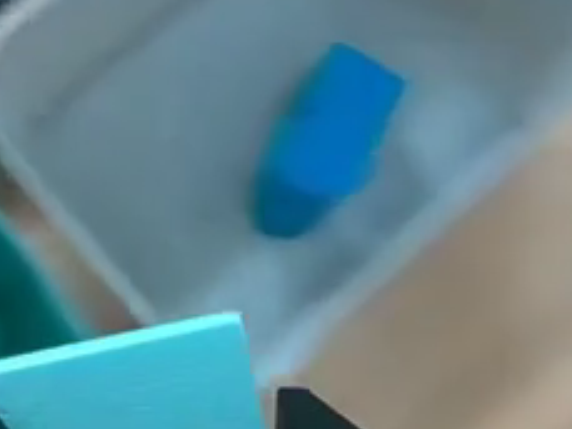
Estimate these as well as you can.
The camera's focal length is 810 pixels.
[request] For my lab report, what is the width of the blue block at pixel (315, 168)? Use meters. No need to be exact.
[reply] ~0.03m
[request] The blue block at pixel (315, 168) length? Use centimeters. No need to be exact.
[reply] ~7cm
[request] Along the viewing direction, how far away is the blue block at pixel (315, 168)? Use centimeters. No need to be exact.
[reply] ~26cm
